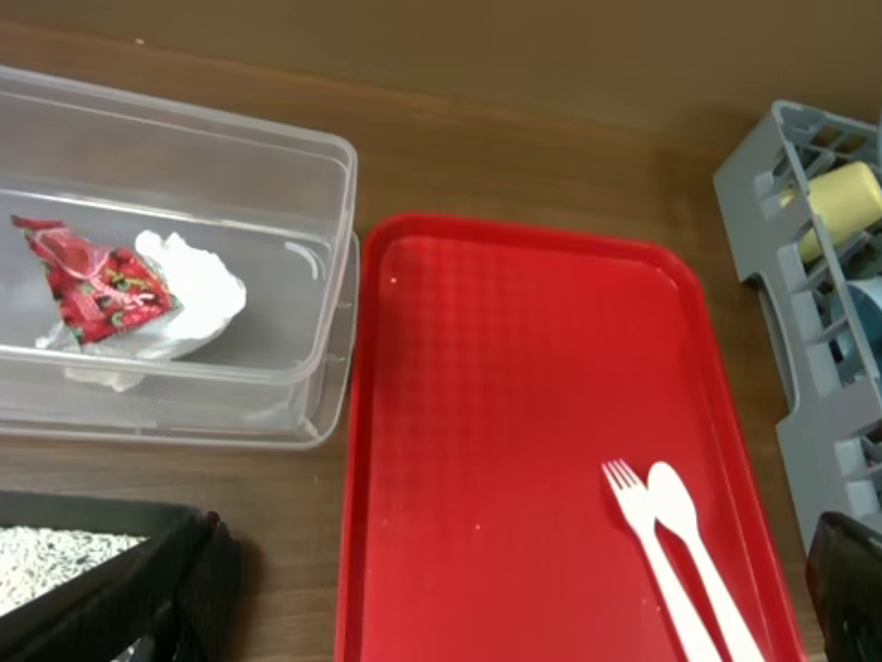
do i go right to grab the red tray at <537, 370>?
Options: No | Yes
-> Yes
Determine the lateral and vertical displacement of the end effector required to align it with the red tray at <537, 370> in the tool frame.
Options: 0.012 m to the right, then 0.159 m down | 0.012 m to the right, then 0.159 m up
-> 0.012 m to the right, then 0.159 m down
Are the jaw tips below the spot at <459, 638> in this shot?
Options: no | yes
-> no
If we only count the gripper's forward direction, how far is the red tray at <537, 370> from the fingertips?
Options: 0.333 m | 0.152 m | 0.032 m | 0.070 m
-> 0.333 m
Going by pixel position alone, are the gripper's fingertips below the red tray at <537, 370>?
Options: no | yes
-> yes
